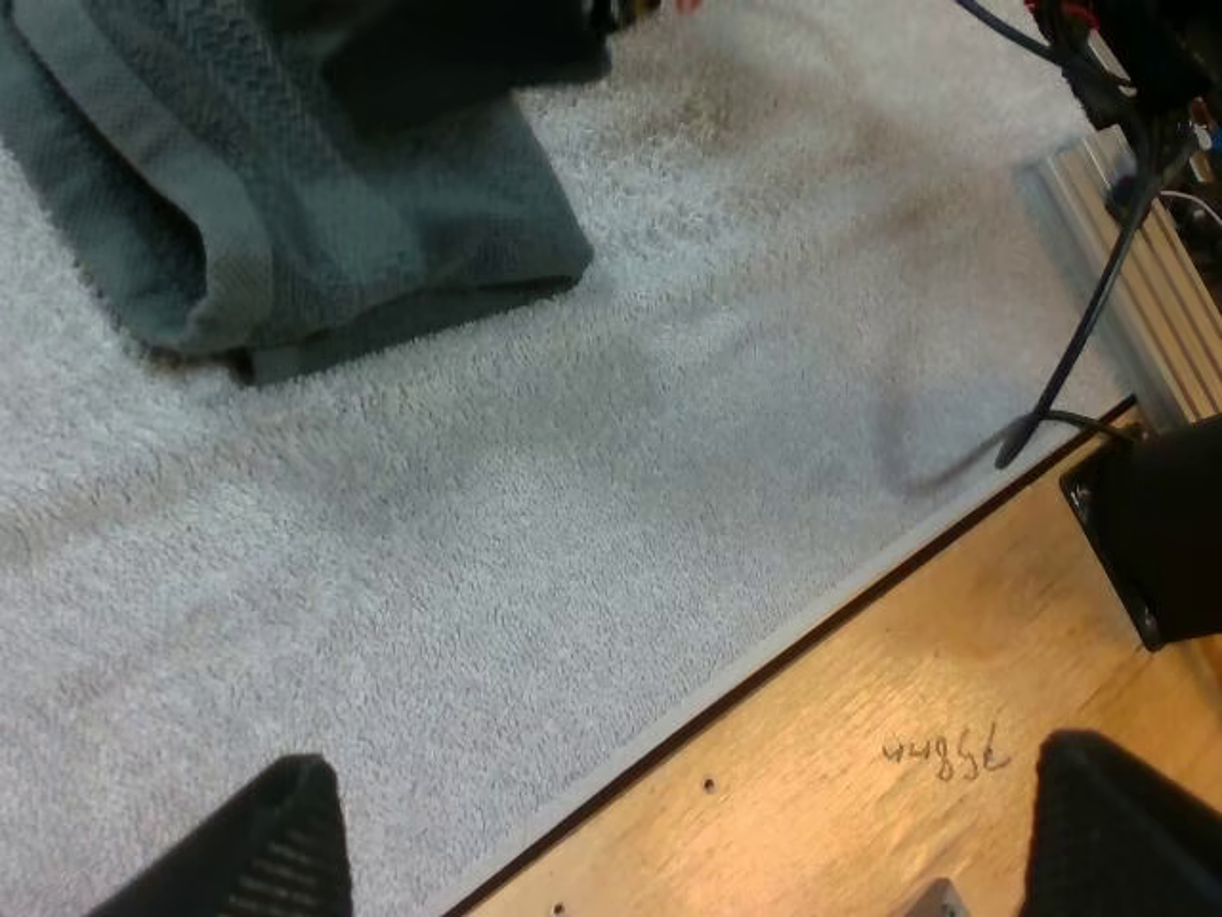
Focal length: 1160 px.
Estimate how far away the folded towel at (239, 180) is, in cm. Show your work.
Actual size ≈ 15.9 cm
Edge pixels: (31, 180), (558, 180)
Size in the image = 558 - 31 = 527 px
Depth = focal length × actual size / size in the image = 1160 × 15.9 / 527 = 35.0 cm
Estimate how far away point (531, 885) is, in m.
0.352
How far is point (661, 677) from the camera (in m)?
0.398
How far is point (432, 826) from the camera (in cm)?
34.2
